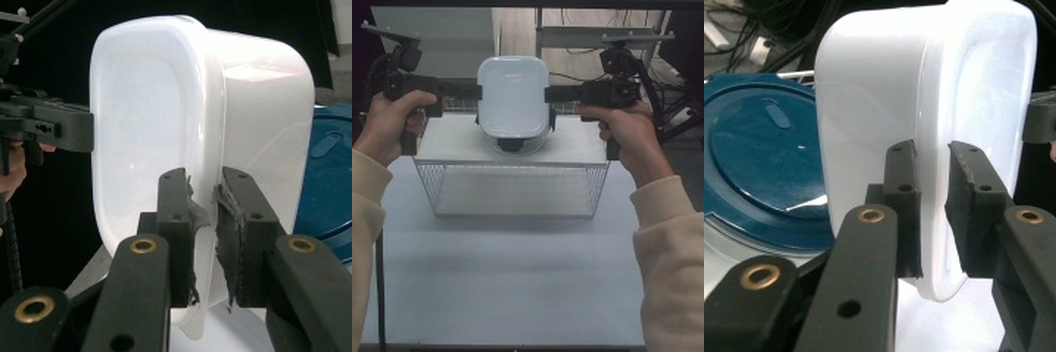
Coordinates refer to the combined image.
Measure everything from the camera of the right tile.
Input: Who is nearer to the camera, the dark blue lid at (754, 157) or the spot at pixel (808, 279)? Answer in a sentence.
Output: Of the spot at pixel (808, 279) and the dark blue lid at (754, 157), the one nearer the lens is the spot at pixel (808, 279).
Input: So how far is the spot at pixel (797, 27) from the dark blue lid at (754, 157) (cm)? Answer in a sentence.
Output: The distance from the spot at pixel (797, 27) to the dark blue lid at (754, 157) is 176.4 cm.
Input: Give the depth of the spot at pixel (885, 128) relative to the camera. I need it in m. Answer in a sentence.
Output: Measured from the camera, the spot at pixel (885, 128) is 0.129 m away.
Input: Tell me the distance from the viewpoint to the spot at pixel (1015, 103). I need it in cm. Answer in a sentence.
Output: From the lens, the spot at pixel (1015, 103) is about 18.4 cm away.
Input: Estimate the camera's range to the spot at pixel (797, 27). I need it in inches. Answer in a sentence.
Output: The camera sees the spot at pixel (797, 27) at a depth of 68.6 in.
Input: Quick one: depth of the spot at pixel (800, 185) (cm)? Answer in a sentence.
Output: The spot at pixel (800, 185) is at a depth of 20.7 cm.
